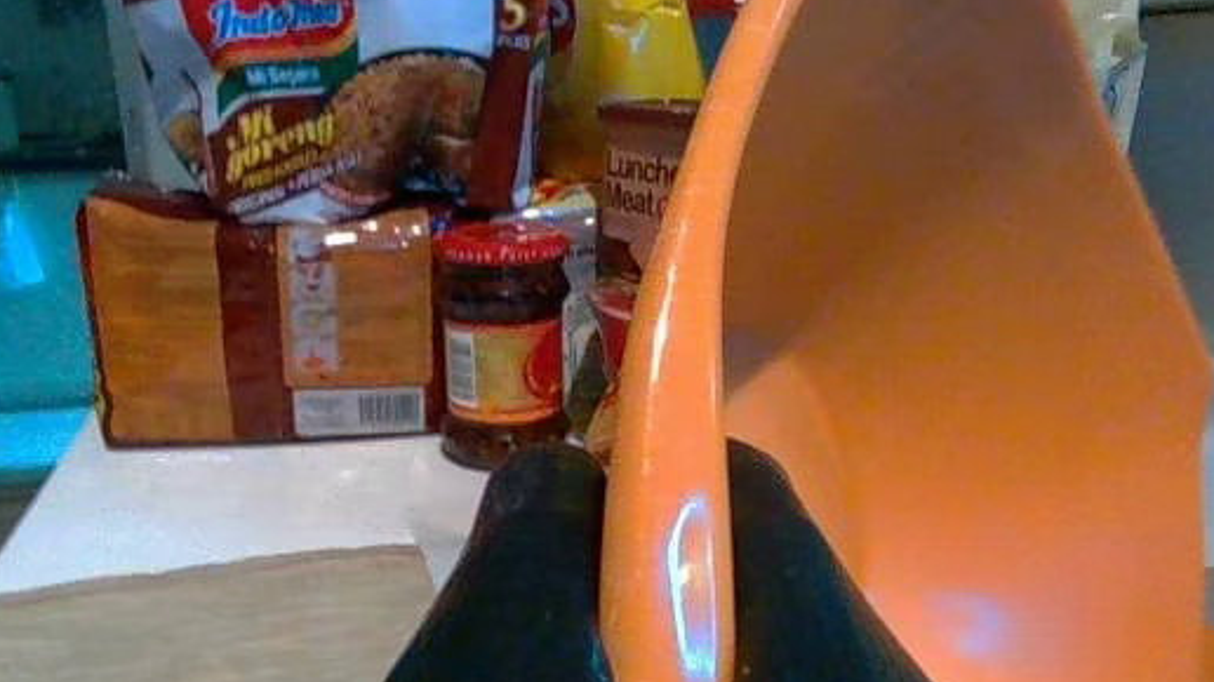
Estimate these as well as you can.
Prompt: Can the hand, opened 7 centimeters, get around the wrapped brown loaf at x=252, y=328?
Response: No

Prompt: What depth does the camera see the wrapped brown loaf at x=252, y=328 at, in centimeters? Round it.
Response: 45 centimeters

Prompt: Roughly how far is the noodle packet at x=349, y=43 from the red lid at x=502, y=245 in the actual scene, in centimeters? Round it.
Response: 11 centimeters

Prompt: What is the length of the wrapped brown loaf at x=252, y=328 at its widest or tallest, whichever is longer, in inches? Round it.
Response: 6 inches

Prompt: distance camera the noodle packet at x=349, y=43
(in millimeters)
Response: 416 millimeters

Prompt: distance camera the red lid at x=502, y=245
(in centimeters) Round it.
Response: 42 centimeters

